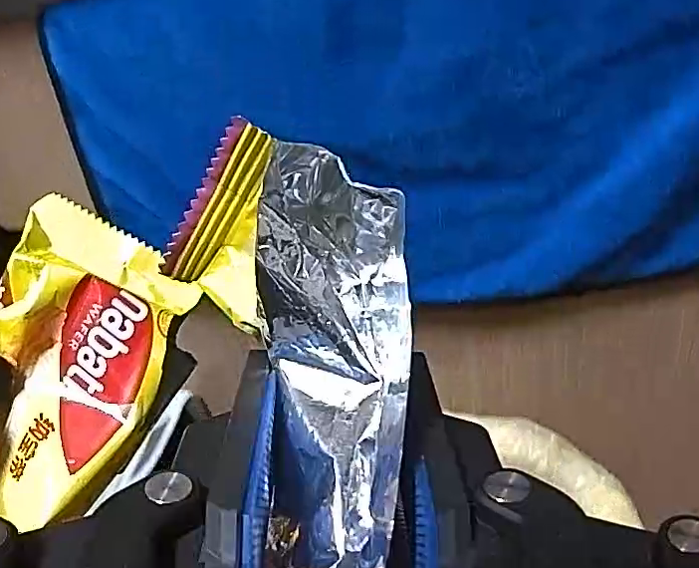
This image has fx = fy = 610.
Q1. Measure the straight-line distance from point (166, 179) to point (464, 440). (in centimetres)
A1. 23.1 centimetres

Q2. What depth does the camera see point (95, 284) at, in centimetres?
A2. 17.3 centimetres

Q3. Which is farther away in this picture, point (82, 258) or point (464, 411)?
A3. point (464, 411)

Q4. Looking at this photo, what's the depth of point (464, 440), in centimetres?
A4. 9.6 centimetres

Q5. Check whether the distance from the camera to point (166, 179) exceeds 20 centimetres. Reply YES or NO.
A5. YES

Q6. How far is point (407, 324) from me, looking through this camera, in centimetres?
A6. 10.2 centimetres

